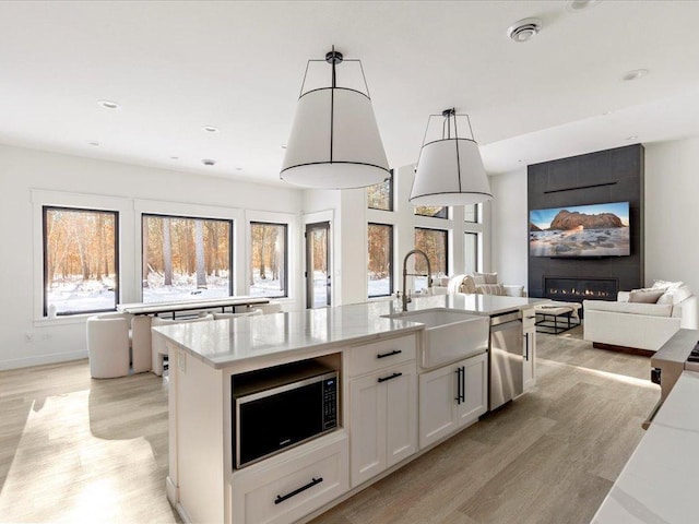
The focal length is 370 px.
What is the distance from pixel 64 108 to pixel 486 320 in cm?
411

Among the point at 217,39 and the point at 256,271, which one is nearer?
the point at 217,39

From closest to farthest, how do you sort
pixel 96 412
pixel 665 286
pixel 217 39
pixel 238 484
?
1. pixel 238 484
2. pixel 217 39
3. pixel 96 412
4. pixel 665 286

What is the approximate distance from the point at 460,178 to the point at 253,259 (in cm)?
450

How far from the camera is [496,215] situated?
9.88 m

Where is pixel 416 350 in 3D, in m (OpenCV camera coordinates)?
(0.41, 0.55, 2.28)

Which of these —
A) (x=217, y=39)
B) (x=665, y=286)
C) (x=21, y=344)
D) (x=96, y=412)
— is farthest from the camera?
(x=665, y=286)

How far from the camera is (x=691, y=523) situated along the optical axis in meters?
0.54

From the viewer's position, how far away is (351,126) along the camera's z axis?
6.65 ft

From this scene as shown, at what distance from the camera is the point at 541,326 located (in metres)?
6.88

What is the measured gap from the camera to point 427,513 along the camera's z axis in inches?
75.0

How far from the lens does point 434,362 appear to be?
2.36 meters

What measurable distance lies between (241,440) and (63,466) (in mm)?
1658

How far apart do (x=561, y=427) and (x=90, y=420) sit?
12.4 ft

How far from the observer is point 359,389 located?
6.41ft

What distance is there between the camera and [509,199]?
9.59 metres

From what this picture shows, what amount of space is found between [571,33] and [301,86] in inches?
73.6

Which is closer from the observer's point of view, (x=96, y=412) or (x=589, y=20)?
(x=589, y=20)

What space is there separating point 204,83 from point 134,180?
3130mm

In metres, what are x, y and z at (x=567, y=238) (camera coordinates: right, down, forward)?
(4.73, -0.51, 8.02)

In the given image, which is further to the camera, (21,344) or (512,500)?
(21,344)

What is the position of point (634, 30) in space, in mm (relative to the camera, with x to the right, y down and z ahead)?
(1737, -1417, 2256)

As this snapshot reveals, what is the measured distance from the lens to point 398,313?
276cm
